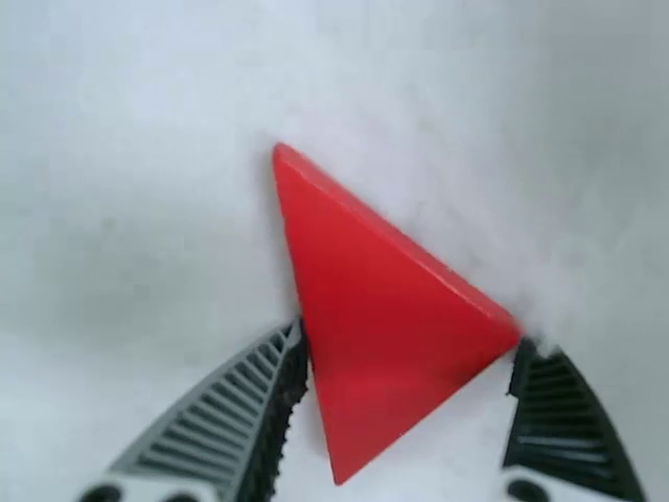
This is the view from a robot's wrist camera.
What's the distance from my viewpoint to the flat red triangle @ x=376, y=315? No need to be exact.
11 cm
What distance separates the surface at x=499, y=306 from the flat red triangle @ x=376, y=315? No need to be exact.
3 cm
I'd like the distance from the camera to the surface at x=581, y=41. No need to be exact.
9 cm
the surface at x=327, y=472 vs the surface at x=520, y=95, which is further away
The surface at x=327, y=472
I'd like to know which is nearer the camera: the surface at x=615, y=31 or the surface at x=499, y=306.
The surface at x=615, y=31
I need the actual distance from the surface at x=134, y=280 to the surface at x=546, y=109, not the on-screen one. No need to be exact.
10 cm
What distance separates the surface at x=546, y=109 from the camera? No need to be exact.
10 cm
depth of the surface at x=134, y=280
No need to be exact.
11 cm
